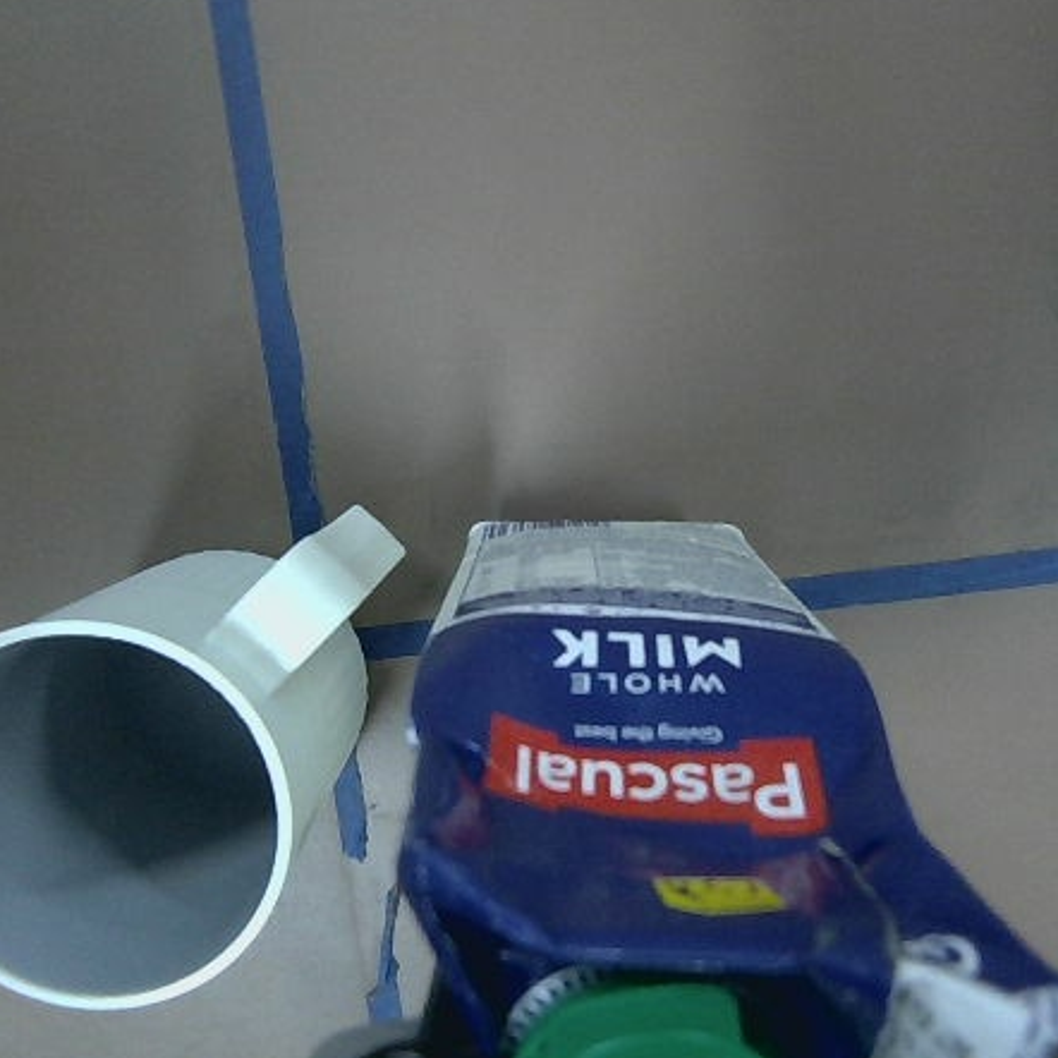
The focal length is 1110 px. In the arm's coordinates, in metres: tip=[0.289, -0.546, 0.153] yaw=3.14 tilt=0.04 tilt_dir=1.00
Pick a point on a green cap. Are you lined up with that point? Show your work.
Green cap: at (642, 1049)
Spot straight below the gripper: (629, 694)
Gap right in the image ≈ -0.003 m
Gap up in the image ≈ 0.014 m (as if seen from straight overhead; perspective puts the point's pixel below the landing spot)
Image right, in the arm's axes = (cos(yaw), sin(yaw)) = (cos(3.14), sin(3.14)) = (-1.000, 0.002)
Image up, in the arm's axes = (-sin(yaw), cos(yaw)) = (-0.002, -1.000)
Move = gap right × image right + gap up × image up = -0.003 × (-1.000, 0.002) + 0.014 × (-0.002, -1.000) = (0.003, -0.014) m
Target = tip + move = (0.289, -0.546) + (0.003, -0.014) = (0.292, -0.560) m
Length of the move = √(0.003² + (-0.014)²) = 0.014 m
Lined up (within 0.02 m)? 0.014 < 0.02, so yes
